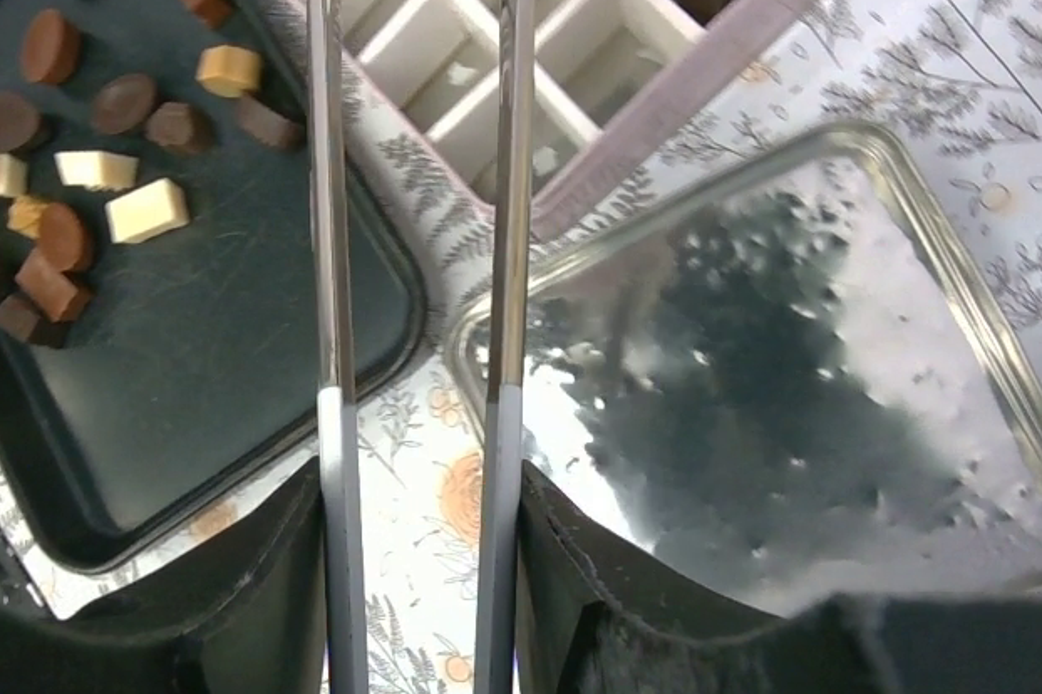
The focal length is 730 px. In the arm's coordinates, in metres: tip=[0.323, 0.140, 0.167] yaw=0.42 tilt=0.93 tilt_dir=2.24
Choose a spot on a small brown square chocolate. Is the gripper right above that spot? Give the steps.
Small brown square chocolate: at (61, 297)
Where the gripper would land: (548, 433)
Error right in the picture ≈ -0.244 m
Error up in the picture ≈ 0.066 m
Picture right, in the arm's axes = (cos(yaw), sin(yaw)) = (cos(0.42), sin(0.42)) = (0.913, 0.408)
Picture up, in the arm's axes = (-sin(yaw), cos(yaw)) = (-0.408, 0.913)
Move = error right × picture right + error up × picture up = -0.244 × (0.913, 0.408) + 0.066 × (-0.408, 0.913) = (-0.250, -0.039) m
New position = tip + move = (0.323, 0.140) + (-0.250, -0.039) = (0.073, 0.101) m
Length of the move = √((-0.250)² + (-0.039)²) = 0.253 m
Lined up (within 0.02 m)? 0.253 ≥ 0.02, so no
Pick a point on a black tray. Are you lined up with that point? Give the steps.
Black tray: at (134, 419)
Where the gripper would land: (548, 433)
Error right in the picture ≈ -0.213 m
Error up in the picture ≈ 0.004 m
Picture right, in the arm's axes = (cos(yaw), sin(yaw)) = (cos(0.42), sin(0.42)) = (0.913, 0.408)
Picture up, in the arm's axes = (-sin(yaw), cos(yaw)) = (-0.408, 0.913)
Move = error right × picture right + error up × picture up = -0.213 × (0.913, 0.408) + 0.004 × (-0.408, 0.913) = (-0.196, -0.083) m
New position = tip + move = (0.323, 0.140) + (-0.196, -0.083) = (0.127, 0.057) m
Length of the move = √((-0.196)² + (-0.083)²) = 0.213 m
Lined up (within 0.02 m)? 0.213 ≥ 0.02, so no
